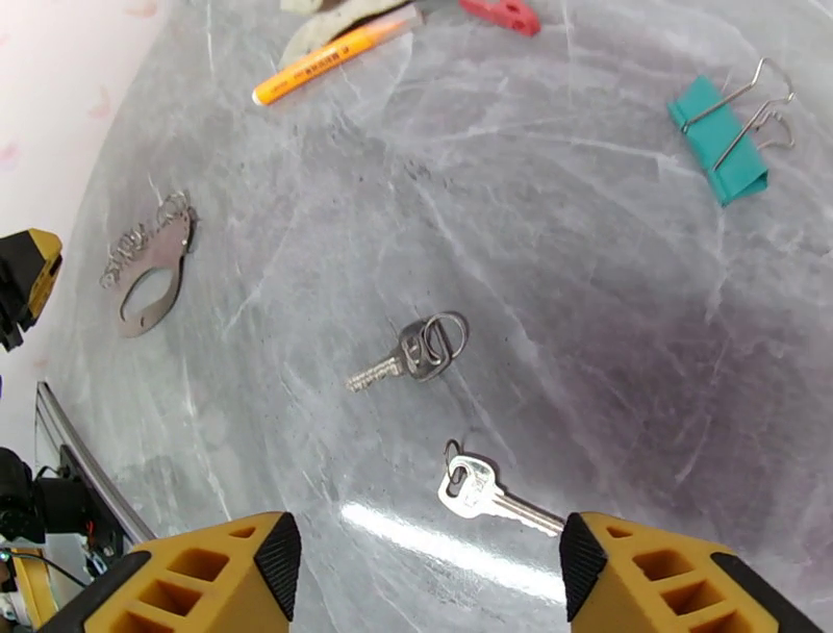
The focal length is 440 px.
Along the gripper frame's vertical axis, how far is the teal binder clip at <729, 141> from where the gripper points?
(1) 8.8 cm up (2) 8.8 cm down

1

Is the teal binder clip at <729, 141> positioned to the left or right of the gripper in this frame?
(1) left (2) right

2

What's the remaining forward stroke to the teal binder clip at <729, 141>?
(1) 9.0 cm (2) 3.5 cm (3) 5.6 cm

1

